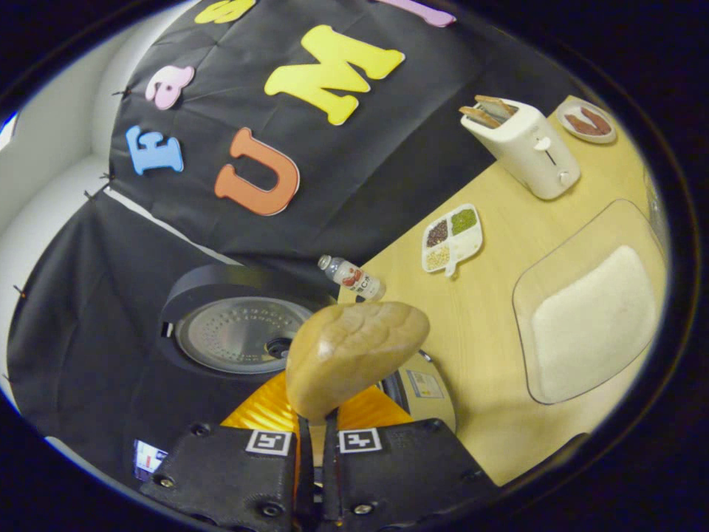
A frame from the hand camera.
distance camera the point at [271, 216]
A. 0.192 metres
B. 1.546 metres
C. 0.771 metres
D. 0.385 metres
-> C.
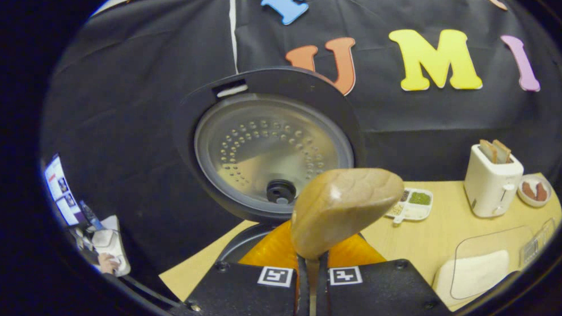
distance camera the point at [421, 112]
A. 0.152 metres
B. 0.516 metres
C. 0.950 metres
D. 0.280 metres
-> B.
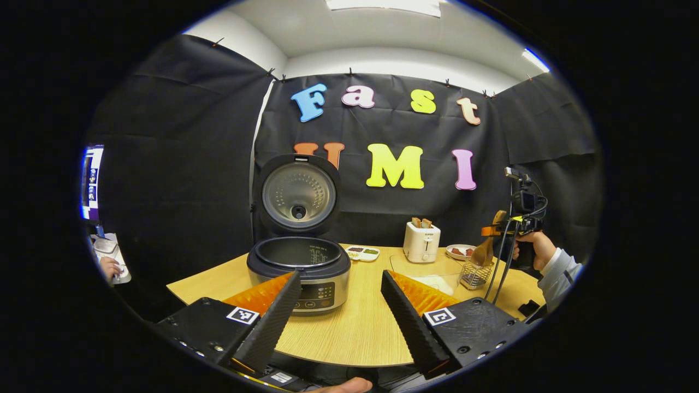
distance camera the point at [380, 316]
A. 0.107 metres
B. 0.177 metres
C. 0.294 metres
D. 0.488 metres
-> C.
